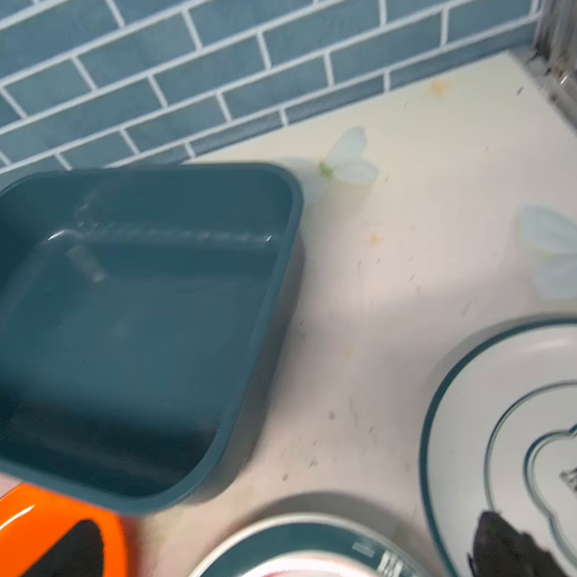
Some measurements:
Which side of the orange plate at (33, 516) do I nudge, right or left, so it ends up farther from the middle of the image? right
Sorting detections by x ascending, would the orange plate at (33, 516) come before or after an object sitting exactly at the image centre? before
